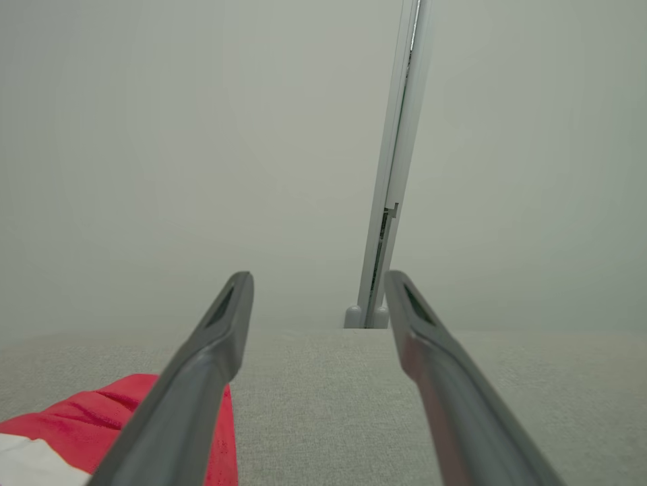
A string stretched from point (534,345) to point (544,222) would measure 445 millimetres.
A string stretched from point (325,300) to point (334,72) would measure 491 millimetres.
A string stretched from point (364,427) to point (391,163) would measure 563 millimetres.
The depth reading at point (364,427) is 284 millimetres.
